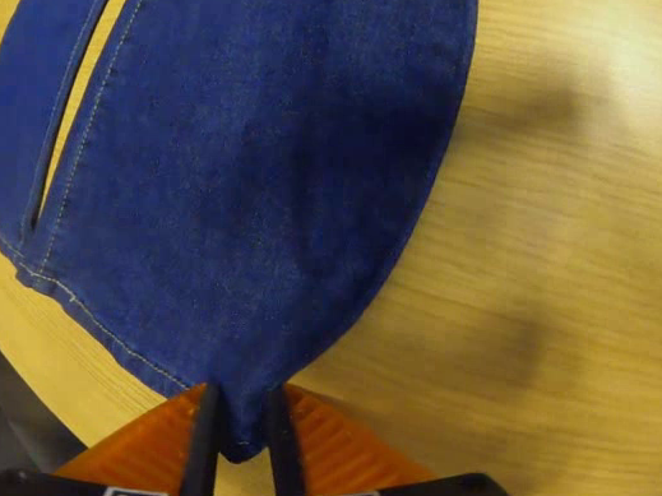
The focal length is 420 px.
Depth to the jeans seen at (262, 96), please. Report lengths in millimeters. 141
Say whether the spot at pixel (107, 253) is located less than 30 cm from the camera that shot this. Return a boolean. true
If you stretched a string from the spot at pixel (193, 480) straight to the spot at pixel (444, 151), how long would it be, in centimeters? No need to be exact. 13
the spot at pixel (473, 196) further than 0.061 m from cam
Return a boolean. true
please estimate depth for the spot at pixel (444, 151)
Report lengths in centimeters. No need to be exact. 12
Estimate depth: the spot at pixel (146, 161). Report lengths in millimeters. 168
